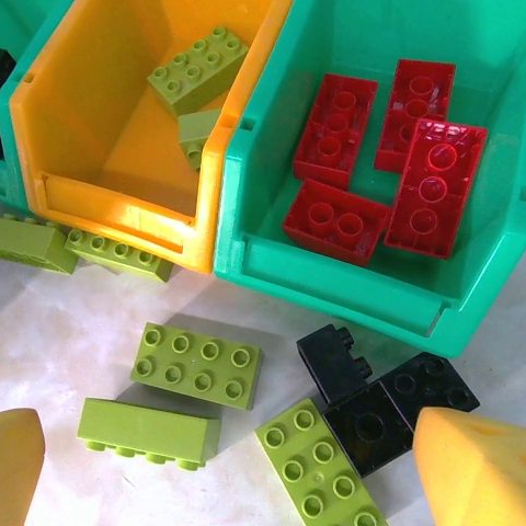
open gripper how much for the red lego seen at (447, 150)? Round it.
Roughly 3 cm.
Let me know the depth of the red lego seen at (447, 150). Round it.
It's 21 cm away.
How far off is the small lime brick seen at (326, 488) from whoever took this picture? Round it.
Maybe 19 cm.
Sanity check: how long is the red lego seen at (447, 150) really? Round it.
It's about 6 cm long.
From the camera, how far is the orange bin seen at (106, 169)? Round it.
Around 29 cm.
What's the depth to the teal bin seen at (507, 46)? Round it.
It's roughly 23 cm from the lens.
